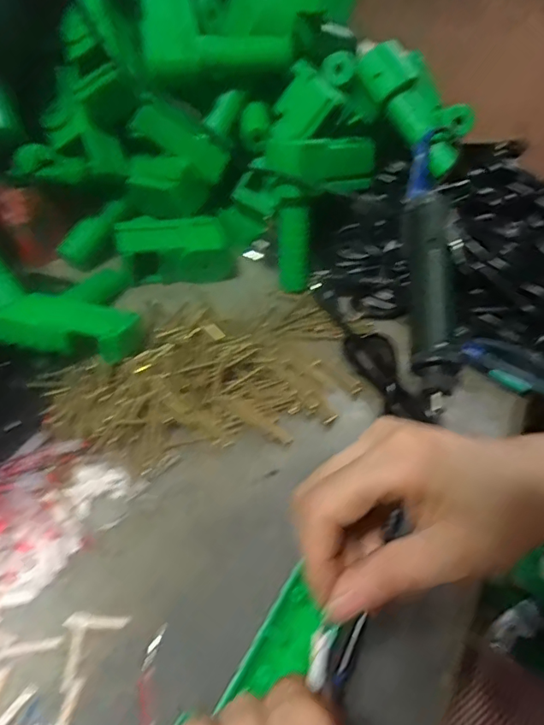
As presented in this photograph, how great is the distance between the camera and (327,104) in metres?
0.487

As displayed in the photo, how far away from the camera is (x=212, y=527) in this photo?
332 mm

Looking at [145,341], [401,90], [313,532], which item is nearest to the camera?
[313,532]

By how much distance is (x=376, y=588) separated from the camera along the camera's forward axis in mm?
200

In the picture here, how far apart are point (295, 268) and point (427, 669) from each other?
1.242ft

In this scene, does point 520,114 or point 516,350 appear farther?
point 520,114

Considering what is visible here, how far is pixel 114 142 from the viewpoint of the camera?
52.2 cm

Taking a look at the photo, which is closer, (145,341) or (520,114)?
(145,341)

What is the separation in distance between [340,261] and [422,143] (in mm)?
141

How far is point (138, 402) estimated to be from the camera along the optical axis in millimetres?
383

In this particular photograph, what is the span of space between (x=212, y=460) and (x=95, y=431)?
0.088m

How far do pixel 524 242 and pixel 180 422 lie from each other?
384mm

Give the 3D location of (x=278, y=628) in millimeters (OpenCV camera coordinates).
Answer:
(3, 134, 252)

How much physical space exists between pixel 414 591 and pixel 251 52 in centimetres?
53.2

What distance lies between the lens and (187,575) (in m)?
0.307

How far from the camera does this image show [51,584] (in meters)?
0.291

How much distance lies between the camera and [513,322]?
0.503 m

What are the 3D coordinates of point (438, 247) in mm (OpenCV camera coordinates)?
(153, -106, 462)

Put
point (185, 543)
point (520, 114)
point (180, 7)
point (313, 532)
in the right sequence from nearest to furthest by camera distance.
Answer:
point (313, 532) < point (185, 543) < point (180, 7) < point (520, 114)

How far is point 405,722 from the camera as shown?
263mm

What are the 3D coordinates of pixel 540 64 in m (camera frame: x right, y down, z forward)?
(0.305, -0.339, 0.572)

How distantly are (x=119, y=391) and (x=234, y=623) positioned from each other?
189 millimetres

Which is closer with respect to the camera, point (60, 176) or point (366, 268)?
point (60, 176)
